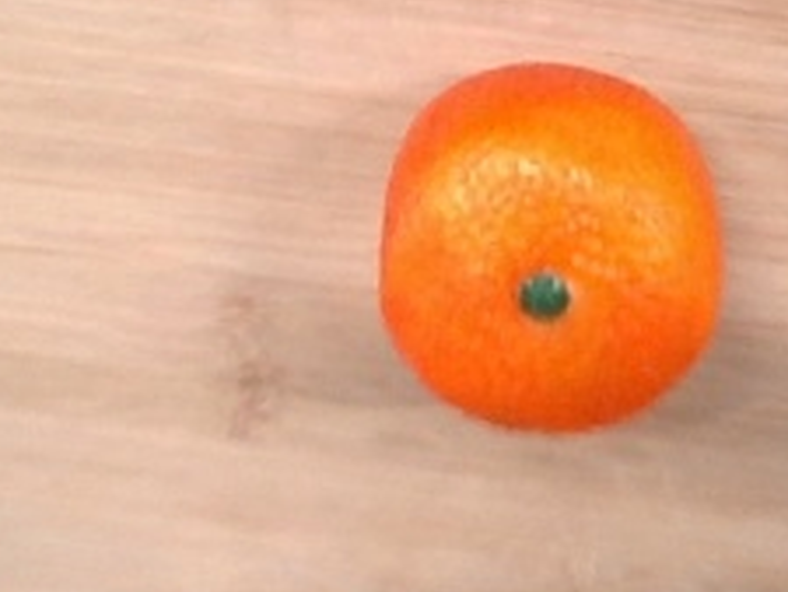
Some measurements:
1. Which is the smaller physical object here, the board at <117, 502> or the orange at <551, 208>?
orange
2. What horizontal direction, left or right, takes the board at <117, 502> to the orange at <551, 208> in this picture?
right
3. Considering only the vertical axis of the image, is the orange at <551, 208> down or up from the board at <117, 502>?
up
